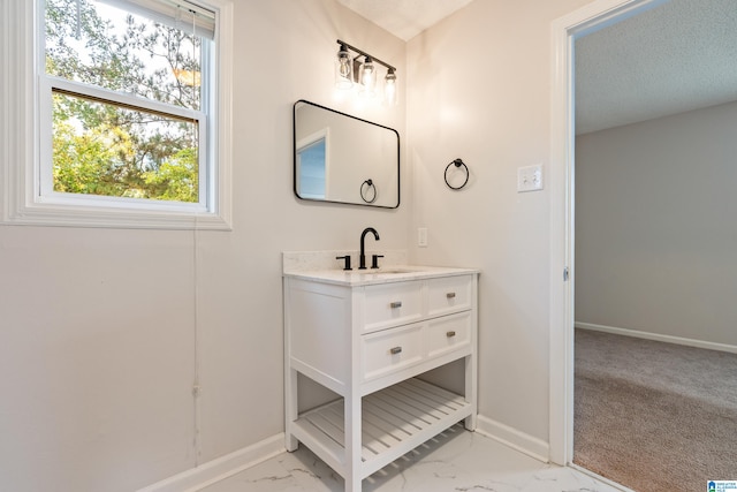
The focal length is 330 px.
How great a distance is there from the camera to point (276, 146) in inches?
64.5

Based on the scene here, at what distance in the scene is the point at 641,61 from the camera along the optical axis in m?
2.45

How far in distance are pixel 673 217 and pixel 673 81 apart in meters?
1.41

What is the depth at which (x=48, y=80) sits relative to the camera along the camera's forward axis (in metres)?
1.17

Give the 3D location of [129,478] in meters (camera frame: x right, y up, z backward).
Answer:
(-0.92, -0.90, -1.26)

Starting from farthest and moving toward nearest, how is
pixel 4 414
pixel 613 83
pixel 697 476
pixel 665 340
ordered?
pixel 665 340
pixel 613 83
pixel 697 476
pixel 4 414

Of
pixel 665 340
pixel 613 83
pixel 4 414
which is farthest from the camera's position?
pixel 665 340

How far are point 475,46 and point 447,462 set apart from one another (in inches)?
86.2

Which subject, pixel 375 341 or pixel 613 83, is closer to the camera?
pixel 375 341

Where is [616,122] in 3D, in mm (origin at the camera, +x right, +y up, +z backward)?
(2759, 1370, -3643)

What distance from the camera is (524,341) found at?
1.66 m

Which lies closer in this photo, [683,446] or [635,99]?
[683,446]

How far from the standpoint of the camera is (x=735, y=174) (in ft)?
10.1

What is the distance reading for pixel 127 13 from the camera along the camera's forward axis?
1.34m

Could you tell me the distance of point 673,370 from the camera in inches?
106

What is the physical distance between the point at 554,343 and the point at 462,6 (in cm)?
192

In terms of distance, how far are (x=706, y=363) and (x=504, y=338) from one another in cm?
251

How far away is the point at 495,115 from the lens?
1769 millimetres

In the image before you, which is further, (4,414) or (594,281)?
(594,281)

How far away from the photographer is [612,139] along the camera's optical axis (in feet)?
12.5

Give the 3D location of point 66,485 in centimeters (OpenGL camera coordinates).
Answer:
(-107, -85, -116)

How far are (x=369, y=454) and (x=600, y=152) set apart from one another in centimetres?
421

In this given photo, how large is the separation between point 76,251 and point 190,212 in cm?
41
